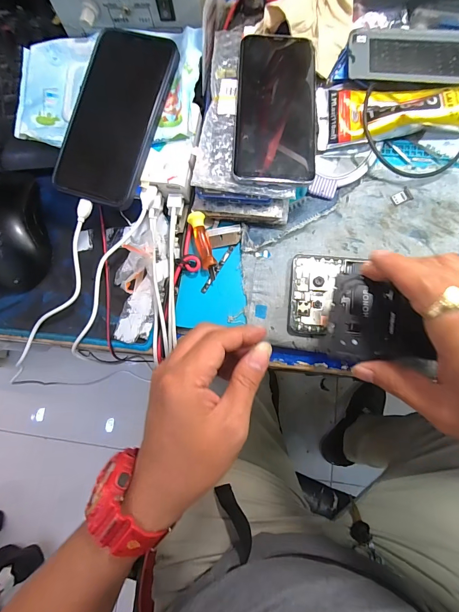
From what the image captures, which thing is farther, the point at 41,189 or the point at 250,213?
the point at 41,189

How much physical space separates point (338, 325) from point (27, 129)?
34.3 centimetres

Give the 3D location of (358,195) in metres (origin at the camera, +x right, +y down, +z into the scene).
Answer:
(0.125, -0.107, 0.310)

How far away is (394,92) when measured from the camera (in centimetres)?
30.4

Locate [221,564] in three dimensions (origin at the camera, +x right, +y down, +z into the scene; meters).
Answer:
(-0.009, 0.321, 0.398)

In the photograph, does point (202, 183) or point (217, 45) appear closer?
point (202, 183)

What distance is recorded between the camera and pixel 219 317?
30.0 centimetres

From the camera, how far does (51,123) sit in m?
0.315

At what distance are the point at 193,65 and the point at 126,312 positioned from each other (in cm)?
23.6

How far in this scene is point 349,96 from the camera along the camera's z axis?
0.998 feet

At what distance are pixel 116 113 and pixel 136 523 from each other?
0.345 metres

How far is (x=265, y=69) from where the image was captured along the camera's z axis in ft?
1.014

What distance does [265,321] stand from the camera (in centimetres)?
29.6

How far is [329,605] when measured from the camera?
0.292 m

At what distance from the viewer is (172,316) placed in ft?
0.986

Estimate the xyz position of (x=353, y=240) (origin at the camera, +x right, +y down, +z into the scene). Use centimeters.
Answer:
(11.9, -6.3, 30.7)

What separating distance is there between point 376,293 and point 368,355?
48mm

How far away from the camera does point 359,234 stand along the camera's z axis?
30.8 cm

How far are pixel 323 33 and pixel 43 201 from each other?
1.080ft

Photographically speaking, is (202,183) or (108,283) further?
(108,283)

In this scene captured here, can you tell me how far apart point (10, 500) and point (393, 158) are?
5.354 ft
